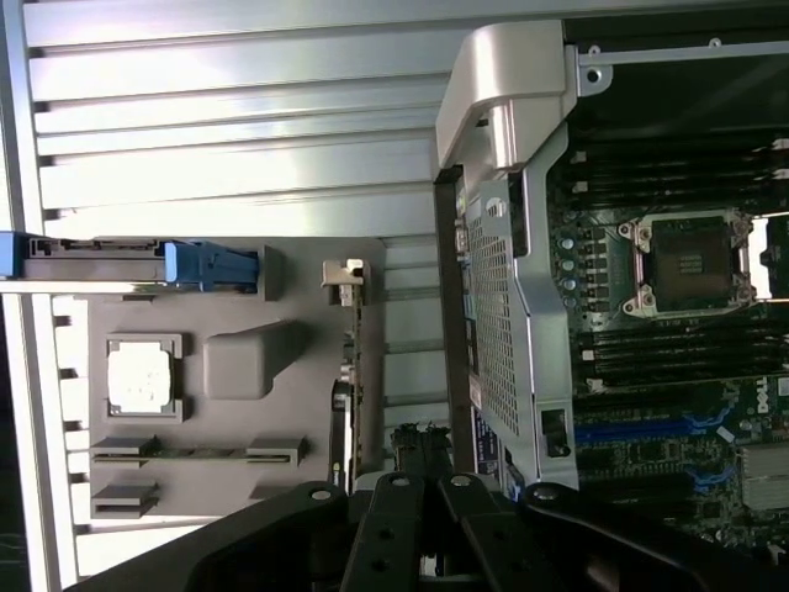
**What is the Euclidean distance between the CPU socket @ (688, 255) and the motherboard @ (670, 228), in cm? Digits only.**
2.4

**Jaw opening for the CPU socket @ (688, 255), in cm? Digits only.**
8.1

